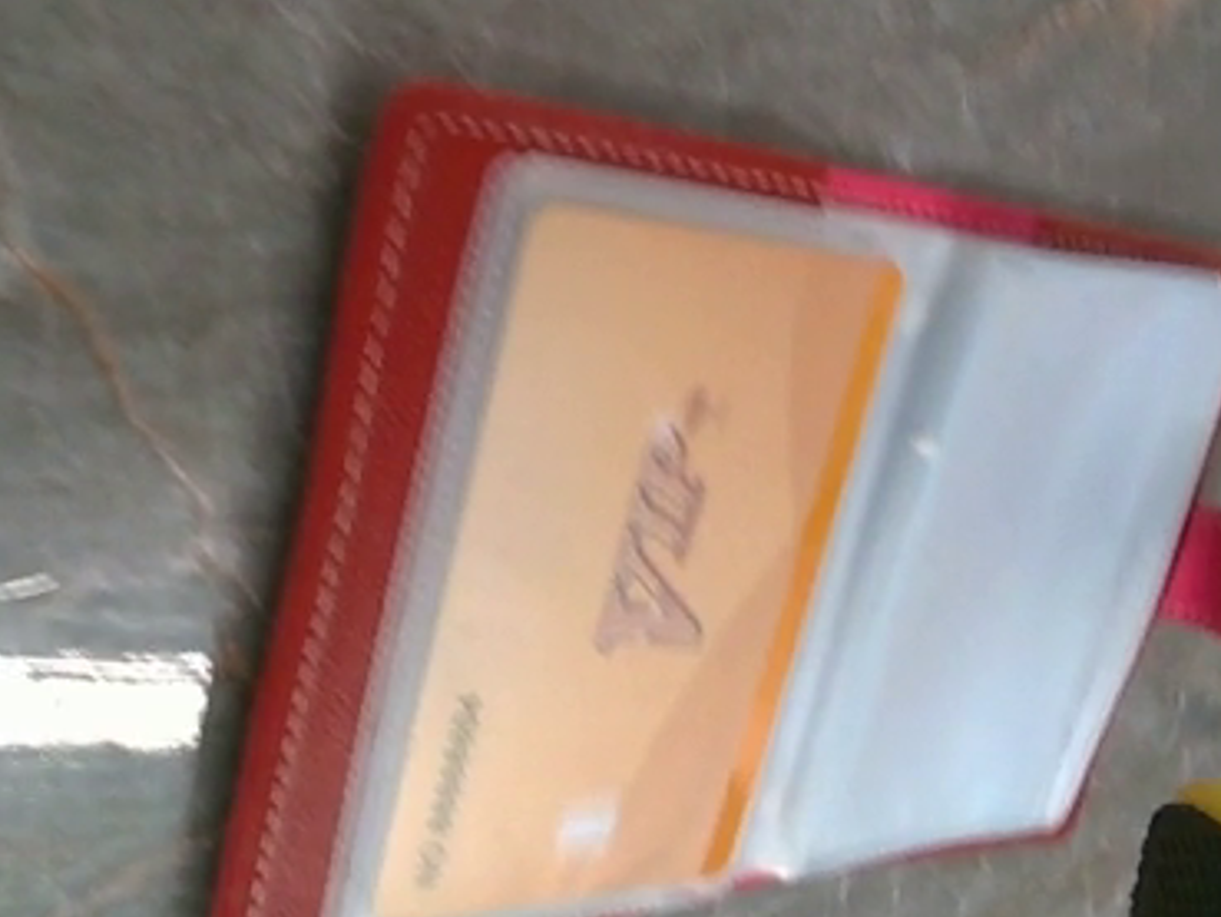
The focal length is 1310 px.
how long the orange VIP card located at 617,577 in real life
0.086 metres.
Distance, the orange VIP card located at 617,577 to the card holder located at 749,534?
0.019 metres.
